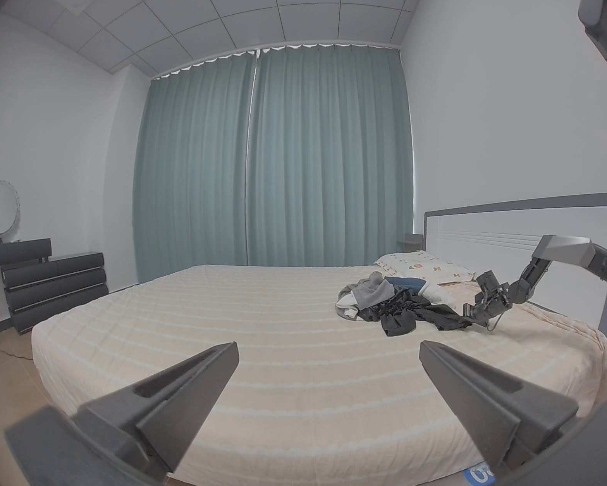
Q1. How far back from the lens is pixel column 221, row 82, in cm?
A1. 194.0cm

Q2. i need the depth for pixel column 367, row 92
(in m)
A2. 1.782m

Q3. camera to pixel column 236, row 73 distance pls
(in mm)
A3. 1913mm

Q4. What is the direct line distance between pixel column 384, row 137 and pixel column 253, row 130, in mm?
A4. 1363mm

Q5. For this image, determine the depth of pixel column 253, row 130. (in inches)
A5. 76.7in

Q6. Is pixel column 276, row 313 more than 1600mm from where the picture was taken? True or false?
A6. false

